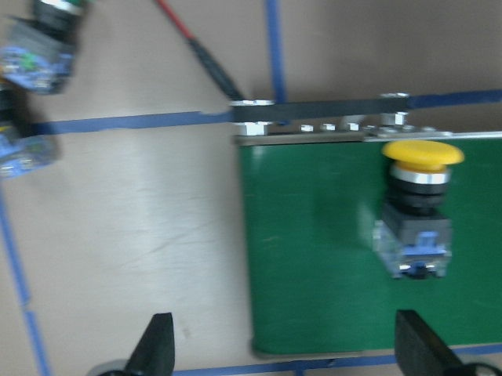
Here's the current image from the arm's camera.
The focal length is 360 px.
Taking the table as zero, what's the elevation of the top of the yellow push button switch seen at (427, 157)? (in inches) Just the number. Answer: 3.7
